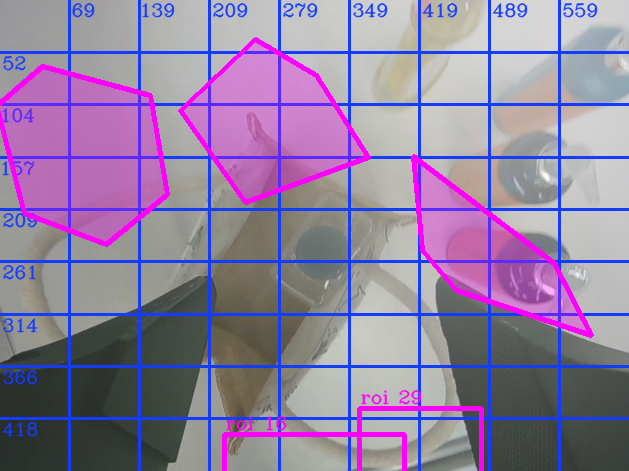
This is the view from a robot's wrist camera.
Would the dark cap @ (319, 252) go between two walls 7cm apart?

yes

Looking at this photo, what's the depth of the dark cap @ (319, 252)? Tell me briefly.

Roughly 24.3cm.

